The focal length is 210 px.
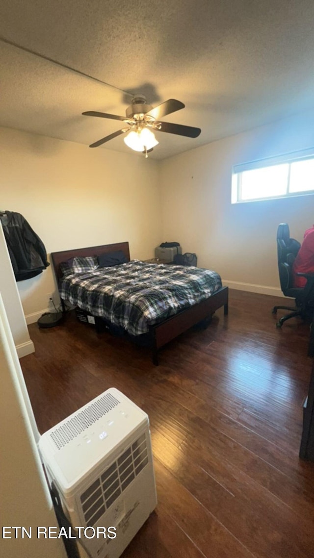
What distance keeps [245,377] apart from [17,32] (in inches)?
118

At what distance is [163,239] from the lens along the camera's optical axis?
4.98 metres

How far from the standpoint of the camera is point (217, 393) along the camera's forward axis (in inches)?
65.4

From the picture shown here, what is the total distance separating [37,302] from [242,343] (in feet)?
9.47

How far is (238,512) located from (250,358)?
1.22 m

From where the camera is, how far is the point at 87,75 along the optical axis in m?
1.80

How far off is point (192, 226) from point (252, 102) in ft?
7.25

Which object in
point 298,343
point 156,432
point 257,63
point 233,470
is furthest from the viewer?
point 298,343

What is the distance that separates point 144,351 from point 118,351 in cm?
29

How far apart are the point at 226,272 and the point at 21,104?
3.74m

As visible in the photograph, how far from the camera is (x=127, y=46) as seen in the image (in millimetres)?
1525

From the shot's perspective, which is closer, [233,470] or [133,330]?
[233,470]

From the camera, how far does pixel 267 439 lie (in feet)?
4.30

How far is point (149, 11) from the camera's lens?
1.29 m

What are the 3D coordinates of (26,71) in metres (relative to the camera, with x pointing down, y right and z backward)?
(-1.67, -1.05, -1.70)

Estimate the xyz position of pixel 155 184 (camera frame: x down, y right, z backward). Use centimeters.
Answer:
(-207, -4, -461)

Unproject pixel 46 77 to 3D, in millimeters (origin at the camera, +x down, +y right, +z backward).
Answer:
(-1706, -935, -1780)

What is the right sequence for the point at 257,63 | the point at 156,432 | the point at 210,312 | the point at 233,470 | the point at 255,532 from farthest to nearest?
1. the point at 210,312
2. the point at 257,63
3. the point at 156,432
4. the point at 233,470
5. the point at 255,532

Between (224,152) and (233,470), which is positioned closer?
(233,470)

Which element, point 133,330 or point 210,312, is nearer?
point 133,330

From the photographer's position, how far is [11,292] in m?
2.14

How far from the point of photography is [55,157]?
3111mm

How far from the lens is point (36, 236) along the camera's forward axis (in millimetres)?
2877
